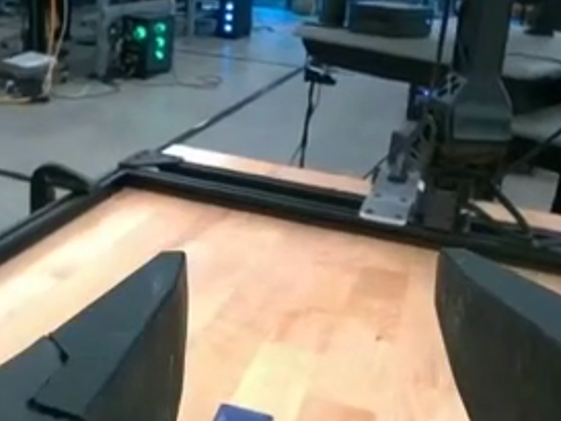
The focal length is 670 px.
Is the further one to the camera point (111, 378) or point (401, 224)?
point (401, 224)

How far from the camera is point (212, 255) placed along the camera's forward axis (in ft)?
2.151

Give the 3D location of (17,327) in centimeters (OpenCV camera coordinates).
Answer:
(-20.4, 9.0, 51.3)

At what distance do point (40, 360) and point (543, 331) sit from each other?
0.181 ft

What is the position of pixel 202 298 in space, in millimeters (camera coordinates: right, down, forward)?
(-68, 75, 579)

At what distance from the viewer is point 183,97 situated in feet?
15.084

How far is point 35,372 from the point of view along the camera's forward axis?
0.219ft

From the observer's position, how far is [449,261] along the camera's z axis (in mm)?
104

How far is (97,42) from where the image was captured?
4.758m

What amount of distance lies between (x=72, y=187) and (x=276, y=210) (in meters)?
0.229

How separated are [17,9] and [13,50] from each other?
31.0 cm

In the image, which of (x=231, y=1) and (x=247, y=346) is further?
(x=231, y=1)

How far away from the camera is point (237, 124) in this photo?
388.2 centimetres

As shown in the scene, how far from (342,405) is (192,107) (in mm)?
4056

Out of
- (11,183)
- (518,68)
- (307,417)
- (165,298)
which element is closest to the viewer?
(165,298)

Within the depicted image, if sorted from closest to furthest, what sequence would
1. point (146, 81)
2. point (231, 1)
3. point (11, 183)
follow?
point (11, 183)
point (146, 81)
point (231, 1)

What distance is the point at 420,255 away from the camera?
2.303ft

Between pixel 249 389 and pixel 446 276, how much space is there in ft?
1.283

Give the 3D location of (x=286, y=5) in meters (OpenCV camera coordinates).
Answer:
(0.048, -1.779, 5.647)

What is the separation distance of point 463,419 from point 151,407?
0.427m

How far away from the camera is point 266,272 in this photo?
63.5 centimetres

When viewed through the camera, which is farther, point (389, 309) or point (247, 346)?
point (389, 309)

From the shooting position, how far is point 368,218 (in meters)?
0.733
